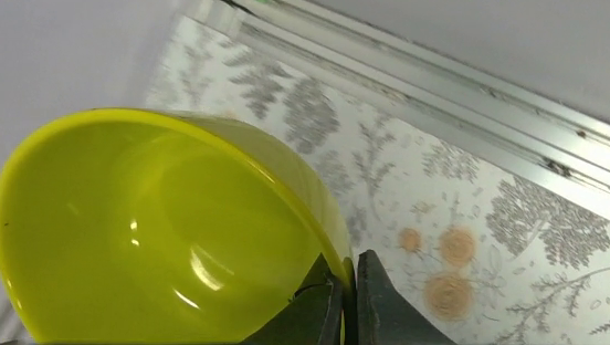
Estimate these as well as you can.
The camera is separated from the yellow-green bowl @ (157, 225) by 17.9 cm.
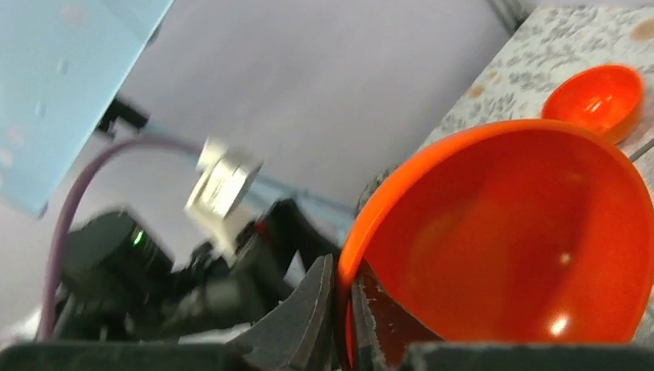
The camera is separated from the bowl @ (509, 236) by 17.0 cm.
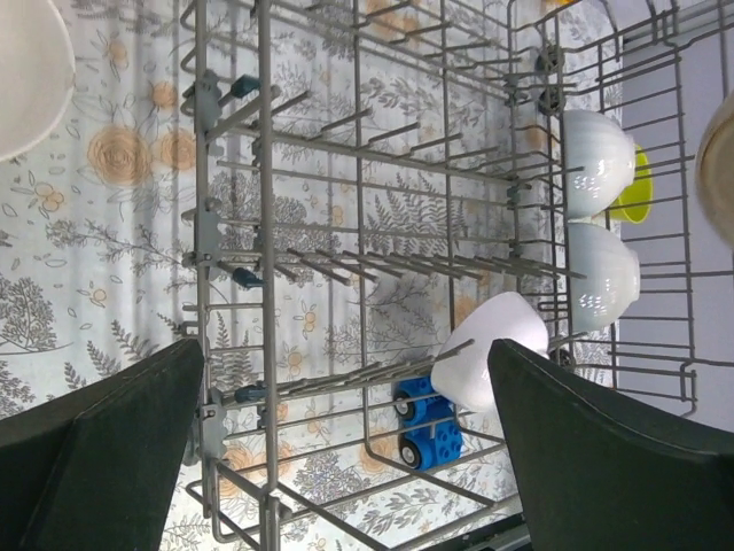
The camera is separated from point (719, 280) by 73.0 cm.
